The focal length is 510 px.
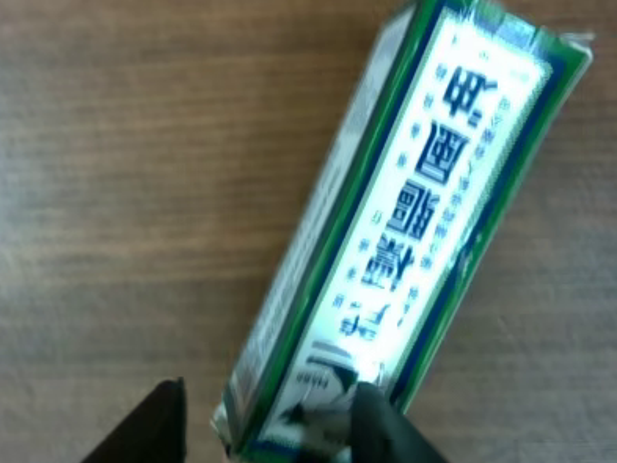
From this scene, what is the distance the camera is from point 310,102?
0.392ft

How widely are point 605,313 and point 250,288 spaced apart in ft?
0.28

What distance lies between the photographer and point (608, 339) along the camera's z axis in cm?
12.8

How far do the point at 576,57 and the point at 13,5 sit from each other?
12.1 cm

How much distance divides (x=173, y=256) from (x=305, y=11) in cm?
6.6

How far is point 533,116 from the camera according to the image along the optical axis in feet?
0.31

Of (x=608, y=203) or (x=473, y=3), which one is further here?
(x=608, y=203)

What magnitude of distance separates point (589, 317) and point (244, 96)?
0.10 meters

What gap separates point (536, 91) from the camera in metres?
0.09

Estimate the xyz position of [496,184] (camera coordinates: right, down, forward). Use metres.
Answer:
(0.034, -0.009, 0.095)

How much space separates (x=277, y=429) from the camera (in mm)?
96

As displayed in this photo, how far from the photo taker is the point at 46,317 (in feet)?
0.39

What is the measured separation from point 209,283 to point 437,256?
0.05 m

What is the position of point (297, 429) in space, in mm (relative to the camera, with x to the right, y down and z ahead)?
(-2, 37, 96)

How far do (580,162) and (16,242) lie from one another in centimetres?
13.6

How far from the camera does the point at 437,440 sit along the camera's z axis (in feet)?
0.41

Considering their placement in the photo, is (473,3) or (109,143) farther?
(109,143)

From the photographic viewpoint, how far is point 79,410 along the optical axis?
11.9 cm

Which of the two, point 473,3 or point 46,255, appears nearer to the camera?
point 473,3

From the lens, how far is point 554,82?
0.304 feet

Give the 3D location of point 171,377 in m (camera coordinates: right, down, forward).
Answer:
(-0.033, 0.035, 0.121)
